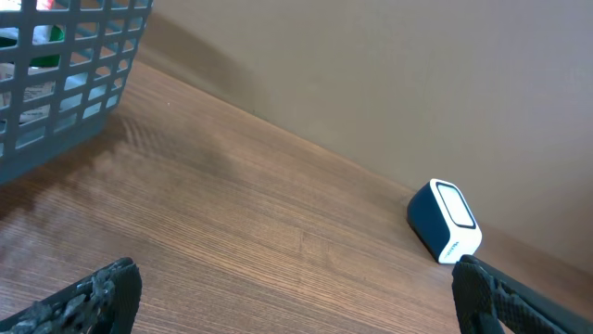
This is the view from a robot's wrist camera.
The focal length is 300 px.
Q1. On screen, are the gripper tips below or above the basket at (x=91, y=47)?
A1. below

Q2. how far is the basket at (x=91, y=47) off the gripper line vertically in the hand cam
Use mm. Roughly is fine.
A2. up: 52

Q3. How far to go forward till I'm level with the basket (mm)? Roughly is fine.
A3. 194

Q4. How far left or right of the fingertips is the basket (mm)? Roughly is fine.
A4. left: 170

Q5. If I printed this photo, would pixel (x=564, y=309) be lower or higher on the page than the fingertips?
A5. lower

